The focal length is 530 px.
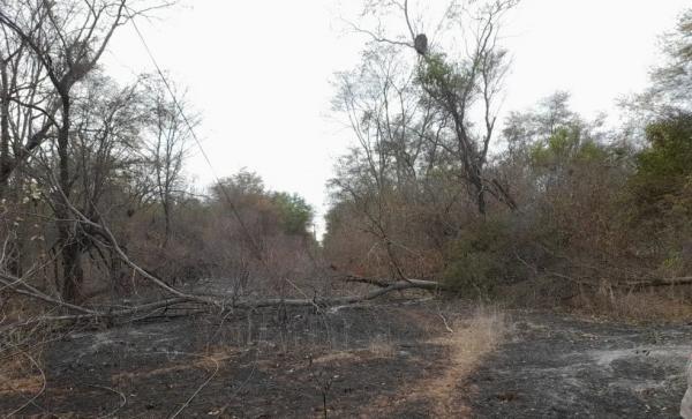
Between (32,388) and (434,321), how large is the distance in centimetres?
587

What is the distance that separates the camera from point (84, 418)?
15.4 ft

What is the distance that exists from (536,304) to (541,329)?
2262 millimetres

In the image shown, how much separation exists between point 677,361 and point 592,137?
920 inches

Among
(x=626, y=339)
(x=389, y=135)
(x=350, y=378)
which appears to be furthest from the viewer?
(x=389, y=135)

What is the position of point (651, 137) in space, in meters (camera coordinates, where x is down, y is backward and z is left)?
(-1.92, -14.17, -8.19)

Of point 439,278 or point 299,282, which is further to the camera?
point 439,278

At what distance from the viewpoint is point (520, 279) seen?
1099 cm

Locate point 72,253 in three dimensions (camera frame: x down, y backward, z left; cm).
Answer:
(84, -1014, 526)

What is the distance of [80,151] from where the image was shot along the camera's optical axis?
10781 mm

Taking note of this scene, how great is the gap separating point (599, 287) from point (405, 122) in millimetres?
16921

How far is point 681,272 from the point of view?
9.72 m

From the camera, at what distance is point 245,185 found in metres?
42.8

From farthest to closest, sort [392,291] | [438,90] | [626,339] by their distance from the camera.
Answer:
1. [438,90]
2. [392,291]
3. [626,339]

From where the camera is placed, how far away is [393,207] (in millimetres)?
16578

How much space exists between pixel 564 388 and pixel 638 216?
8504mm

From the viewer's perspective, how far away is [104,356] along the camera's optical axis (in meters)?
7.10

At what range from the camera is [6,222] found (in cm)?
542

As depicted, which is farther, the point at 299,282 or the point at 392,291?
the point at 392,291

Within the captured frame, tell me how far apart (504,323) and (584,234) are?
334cm

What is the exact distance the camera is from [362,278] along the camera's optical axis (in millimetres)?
11727

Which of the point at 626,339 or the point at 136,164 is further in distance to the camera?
the point at 136,164

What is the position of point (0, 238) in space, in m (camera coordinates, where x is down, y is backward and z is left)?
(0.34, -6.31, 4.13)
